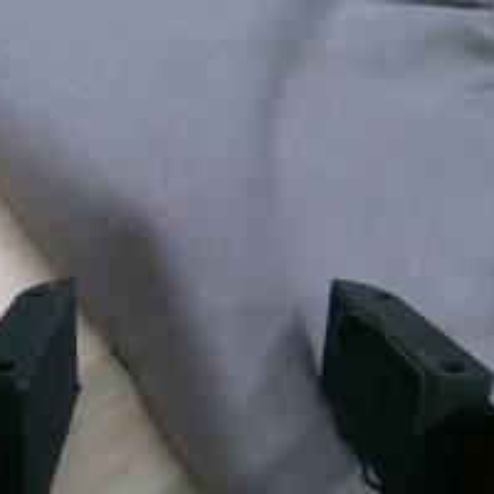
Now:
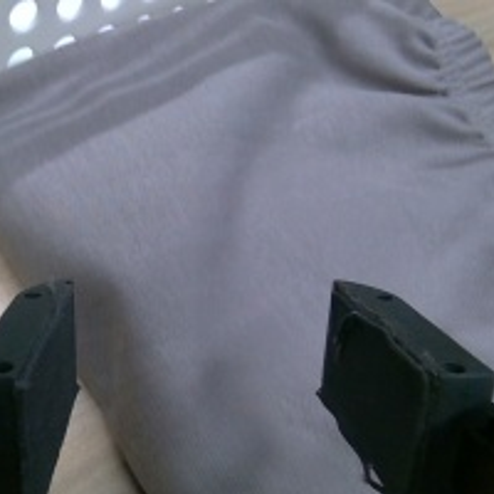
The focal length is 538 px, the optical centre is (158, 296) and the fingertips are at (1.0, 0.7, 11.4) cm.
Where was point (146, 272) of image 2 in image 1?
[183, 205]
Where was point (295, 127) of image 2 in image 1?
[327, 47]
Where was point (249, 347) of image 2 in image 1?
[299, 292]
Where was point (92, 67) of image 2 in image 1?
out of view
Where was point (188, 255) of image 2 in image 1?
[230, 184]
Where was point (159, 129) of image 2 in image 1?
[181, 44]
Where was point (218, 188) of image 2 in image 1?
[256, 108]
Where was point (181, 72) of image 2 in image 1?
out of view
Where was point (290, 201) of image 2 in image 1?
[330, 127]
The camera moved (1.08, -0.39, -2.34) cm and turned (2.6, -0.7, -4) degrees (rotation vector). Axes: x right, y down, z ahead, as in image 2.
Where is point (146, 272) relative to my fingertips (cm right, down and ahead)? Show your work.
In image 1: (183, 205)
Lens distortion: small
Corrected for the turn = (183, 205) rotated by (-2.6, 0.7, 4) degrees = (195, 232)
Parallax in x = 195 − 146 = 49 px
Pixels from centre = 195 − 158 = 37 px
Depth = (focal length × move right − pixels from centre × move ahead) ÷ parallax = (538 × 1.08 − 37 × (-2.34)) ÷ 49 = (581.04 − (-86.58)) ÷ 49 = 667.62 ÷ 49 = 13.6 cm
Right of the camera = (x − centre x) × depth ÷ focal length = (146 − 158) × 13.6 ÷ 538 = -0.3 cm
Down from the camera = (y − centre y) × depth ÷ focal length = (272 − 296) × 13.6 ÷ 538 = -0.6 cm
Offset = (right, down, depth) − fingertips = (-0.3, -0.6, 13.6) − (1.0, 0.7, 11.4) = (-1.3, -1.3, 2.2) cm
Between the fingers? no
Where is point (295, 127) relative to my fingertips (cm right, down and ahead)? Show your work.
In image 1: (327, 47)
Lens distortion: small
Corrected for the turn = (327, 47) rotated by (-2.6, 0.7, 4) degrees = (347, 87)
Parallax in x = 347 − 295 = 52 px
Pixels from centre = 347 − 158 = 189 px
Depth = (focal length × move right − pixels from centre × move ahead) ÷ parallax = (538 × 1.08 − 189 × (-2.34)) ÷ 52 = (581.04 − (-442.26)) ÷ 52 = 1023.3 ÷ 52 = 19.7 cm
Right of the camera = (x − centre x) × depth ÷ focal length = (295 − 158) × 19.7 ÷ 538 = 5.0 cm
Down from the camera = (y − centre y) × depth ÷ focal length = (127 − 296) × 19.7 ÷ 538 = -6.2 cm
Offset = (right, down, depth) − fingertips = (5.0, -6.2, 19.7) − (1.0, 0.7, 11.4) = (4.0, -6.9, 8.3) cm
Between the fingers? no
